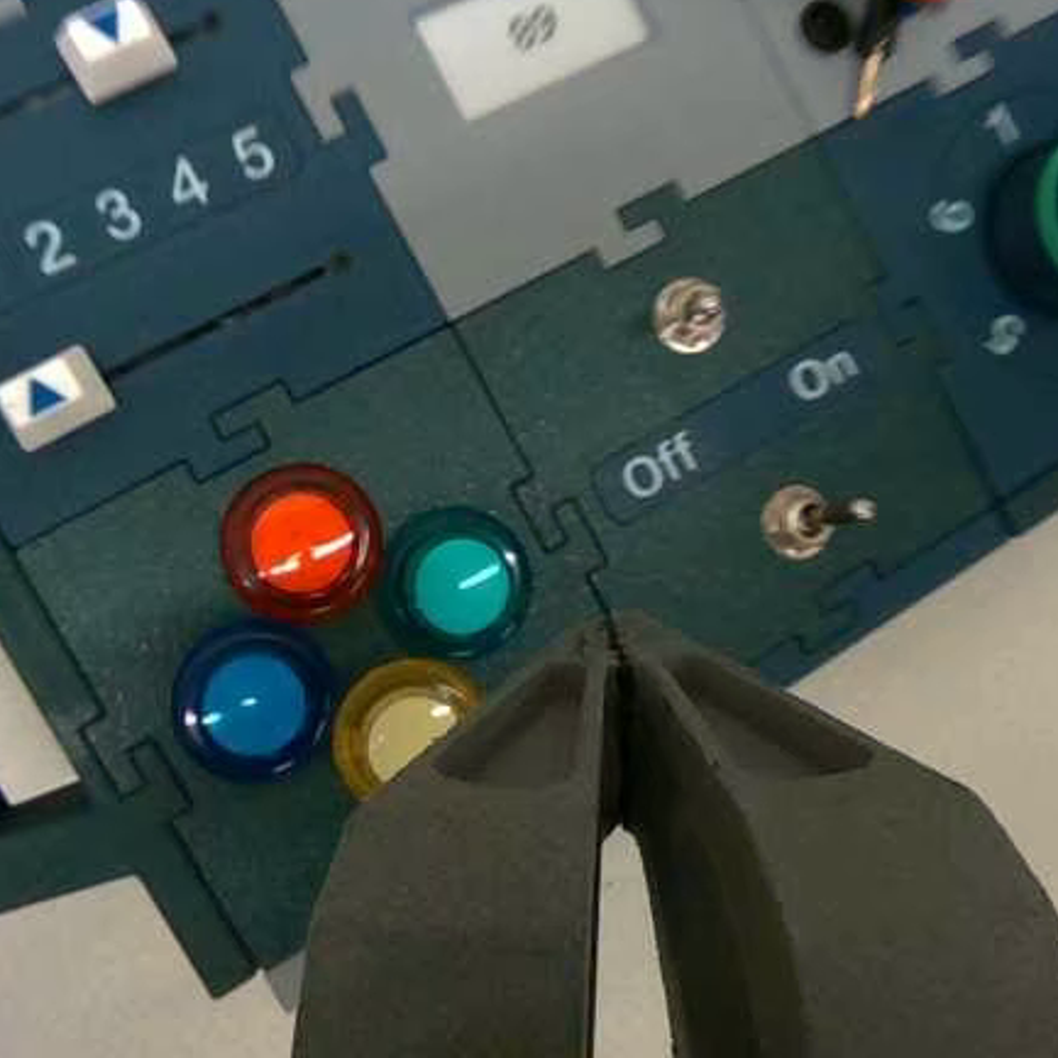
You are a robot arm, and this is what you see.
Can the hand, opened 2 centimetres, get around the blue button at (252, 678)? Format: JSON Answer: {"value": false}
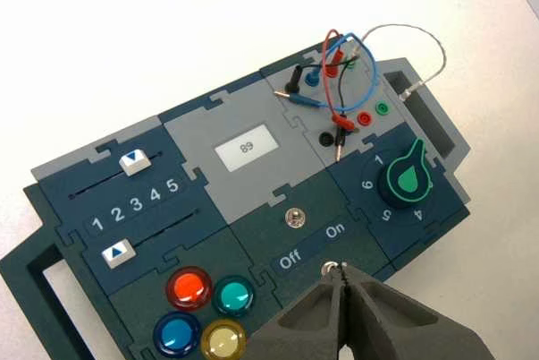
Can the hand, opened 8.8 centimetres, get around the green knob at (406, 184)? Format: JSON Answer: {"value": true}
